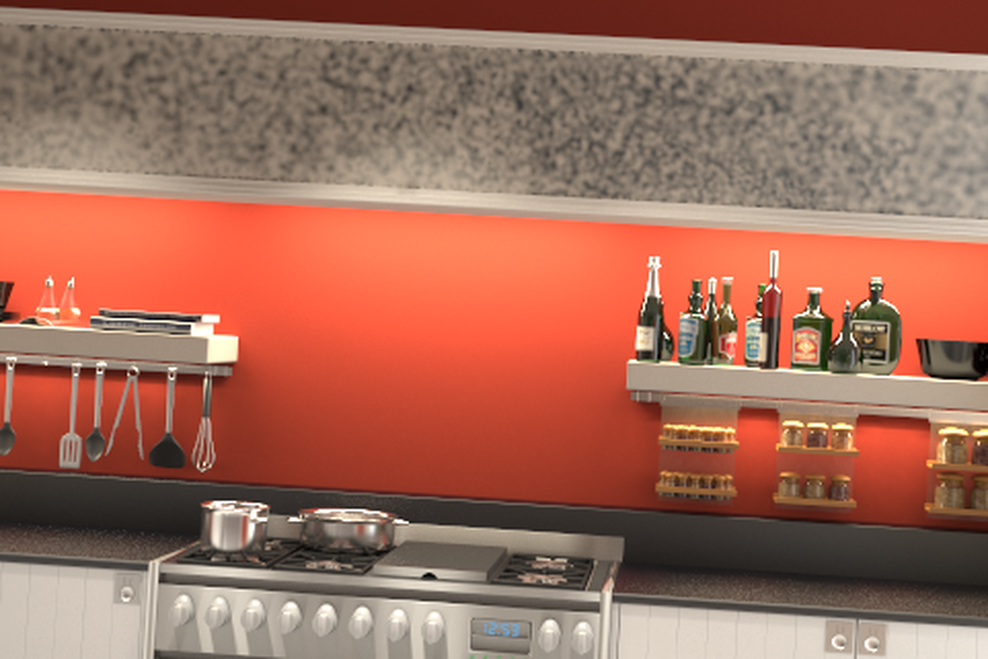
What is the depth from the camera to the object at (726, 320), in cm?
570.7
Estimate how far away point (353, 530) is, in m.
5.57
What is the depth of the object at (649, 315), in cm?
563.6
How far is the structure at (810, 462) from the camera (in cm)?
577.5
